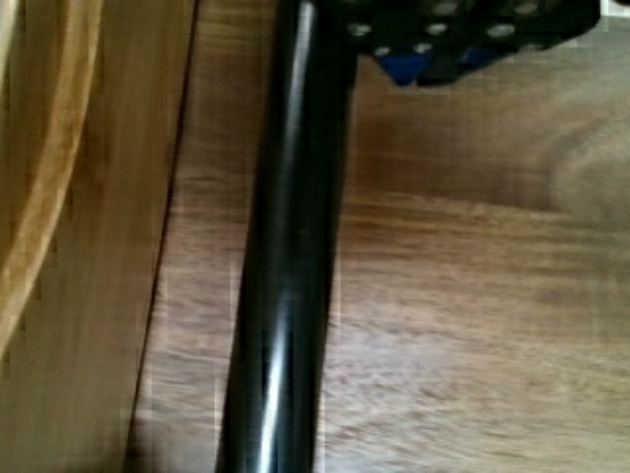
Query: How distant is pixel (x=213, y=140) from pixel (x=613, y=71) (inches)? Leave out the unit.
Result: 5.6
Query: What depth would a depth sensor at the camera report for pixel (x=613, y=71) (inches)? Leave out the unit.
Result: 8.6
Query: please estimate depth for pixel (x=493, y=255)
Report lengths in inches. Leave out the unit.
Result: 8.2
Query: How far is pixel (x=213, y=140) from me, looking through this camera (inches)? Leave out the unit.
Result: 8.4
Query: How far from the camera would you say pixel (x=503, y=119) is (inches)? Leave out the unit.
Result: 8.5
